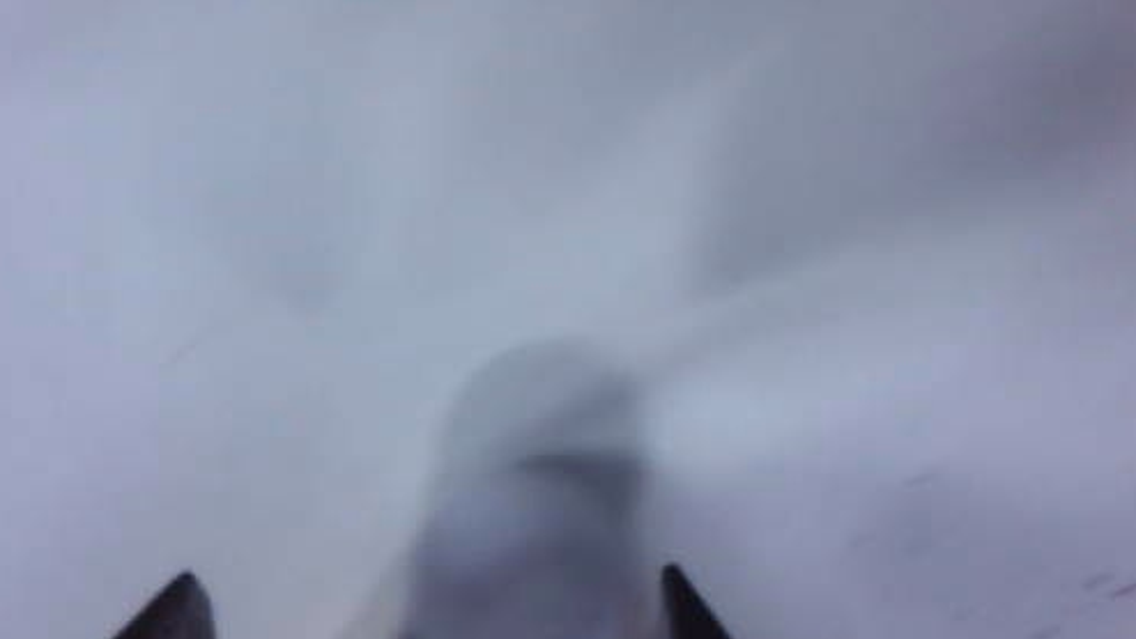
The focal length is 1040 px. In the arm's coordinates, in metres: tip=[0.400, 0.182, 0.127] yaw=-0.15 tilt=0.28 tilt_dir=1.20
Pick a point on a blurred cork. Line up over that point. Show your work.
Blurred cork: at (523, 550)
Spot straight below the gripper: (456, 376)
Gap right in the picture: about 0.009 m
Gap up in the picture: about -0.027 m
Picture right, in the arm's axes = (cos(yaw), sin(yaw)) = (cos(-0.15), sin(-0.15)) = (0.989, -0.149)
Picture up, in the arm's axes = (-sin(yaw), cos(yaw)) = (0.149, 0.989)
Move = gap right * picture right + gap up * picture up = 0.009 * (0.989, -0.149) + (-0.027) * (0.149, 0.989) = (0.005, -0.028) m
New position = tip + move = (0.400, 0.182) + (0.005, -0.028) = (0.405, 0.154) m
Distance to move = sqrt(0.005^2 + (-0.028)^2) = 0.028 m
Lined up already (within 0.02 m)? 0.028 >= 0.02, so no
